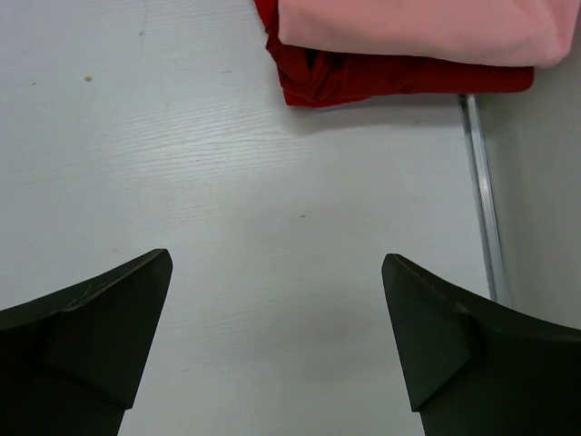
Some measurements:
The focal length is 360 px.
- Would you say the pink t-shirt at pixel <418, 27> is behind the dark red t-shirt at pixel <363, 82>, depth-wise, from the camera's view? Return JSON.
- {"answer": false}
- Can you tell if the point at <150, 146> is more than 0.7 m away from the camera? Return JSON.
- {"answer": false}
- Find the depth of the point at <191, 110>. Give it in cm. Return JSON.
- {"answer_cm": 37.5}
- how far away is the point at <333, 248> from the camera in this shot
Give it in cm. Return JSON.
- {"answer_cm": 38.6}
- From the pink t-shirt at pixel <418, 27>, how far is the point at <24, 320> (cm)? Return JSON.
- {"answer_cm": 28.9}
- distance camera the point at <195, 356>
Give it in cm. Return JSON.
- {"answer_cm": 38.4}
